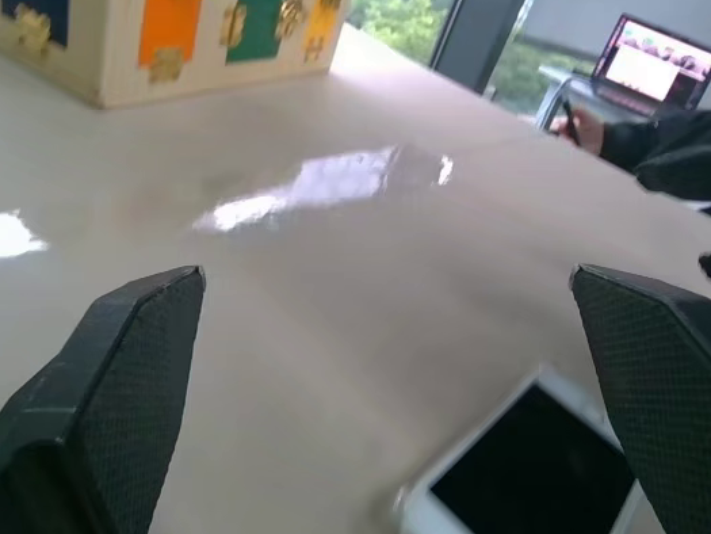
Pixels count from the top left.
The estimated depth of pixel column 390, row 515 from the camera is 0.161 m.
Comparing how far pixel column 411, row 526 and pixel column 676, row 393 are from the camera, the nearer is pixel column 676, row 393.
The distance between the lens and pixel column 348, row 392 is 0.197 m.
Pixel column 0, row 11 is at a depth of 0.315 m.
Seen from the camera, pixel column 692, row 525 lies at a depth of 0.068 m.
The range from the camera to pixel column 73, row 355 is 0.064 m.
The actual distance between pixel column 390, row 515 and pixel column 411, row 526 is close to 0.007 m.
